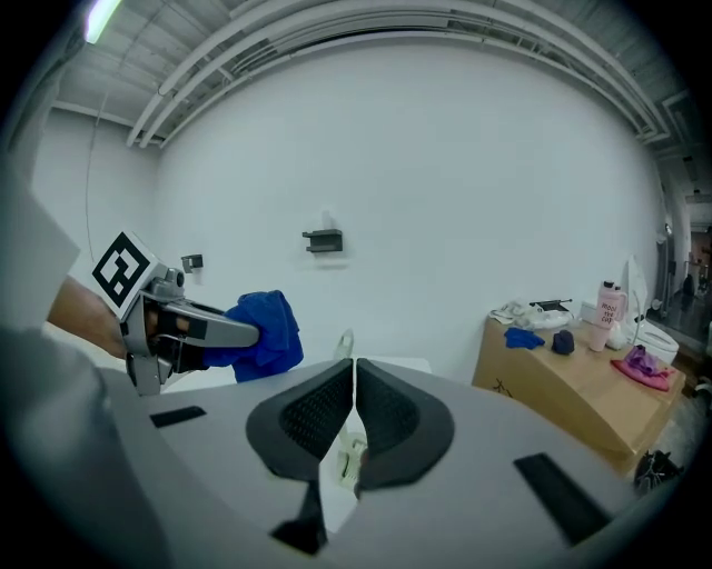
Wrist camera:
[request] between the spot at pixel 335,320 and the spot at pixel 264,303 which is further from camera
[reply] the spot at pixel 335,320
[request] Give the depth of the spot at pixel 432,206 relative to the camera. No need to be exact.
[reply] approximately 67 cm
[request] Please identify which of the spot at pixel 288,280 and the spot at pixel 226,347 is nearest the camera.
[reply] the spot at pixel 226,347
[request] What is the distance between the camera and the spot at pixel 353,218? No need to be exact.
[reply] approximately 74 cm
